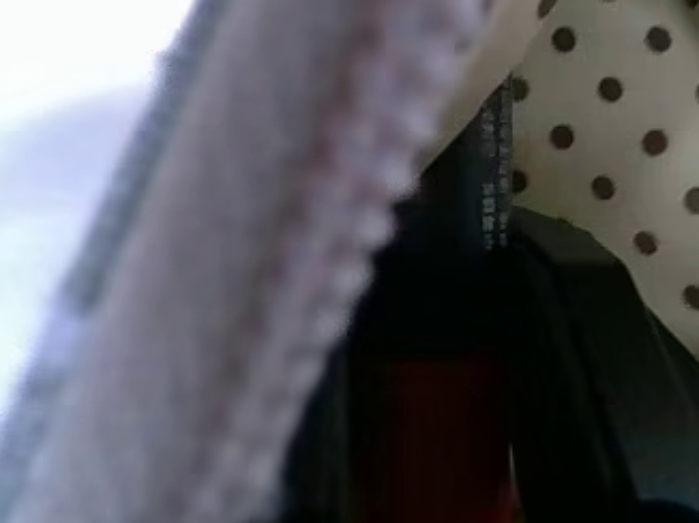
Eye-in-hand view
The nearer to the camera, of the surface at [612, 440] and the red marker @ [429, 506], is the surface at [612, 440].
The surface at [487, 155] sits 8 centimetres from the camera.
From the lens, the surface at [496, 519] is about 9 centimetres away.
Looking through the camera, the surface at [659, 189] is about 10 centimetres away.
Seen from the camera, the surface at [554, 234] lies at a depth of 8 centimetres.
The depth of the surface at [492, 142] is 8 centimetres.
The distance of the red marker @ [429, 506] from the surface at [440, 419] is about 1 centimetre.
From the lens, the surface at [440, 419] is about 9 centimetres away.
